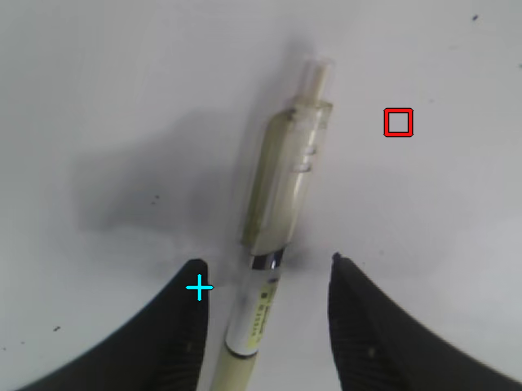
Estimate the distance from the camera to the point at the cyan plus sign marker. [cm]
10 centimetres
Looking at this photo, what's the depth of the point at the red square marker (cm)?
11 centimetres
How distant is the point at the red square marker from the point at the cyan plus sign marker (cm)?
7 centimetres
